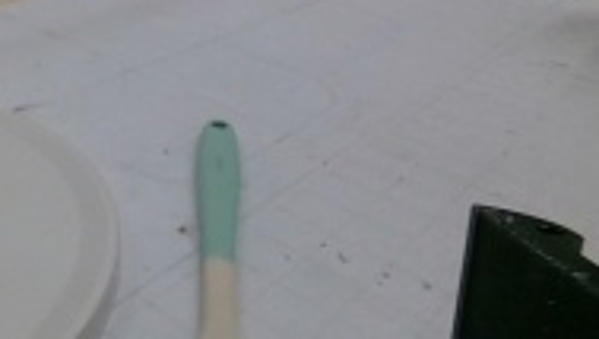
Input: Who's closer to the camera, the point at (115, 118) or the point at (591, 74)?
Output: The point at (115, 118).
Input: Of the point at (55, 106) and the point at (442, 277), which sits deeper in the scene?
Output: The point at (55, 106).
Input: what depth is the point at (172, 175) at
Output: 28.7 cm.
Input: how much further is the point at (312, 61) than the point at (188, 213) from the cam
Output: 15.7 cm.
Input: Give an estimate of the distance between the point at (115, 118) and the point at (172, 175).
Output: 5.5 cm.
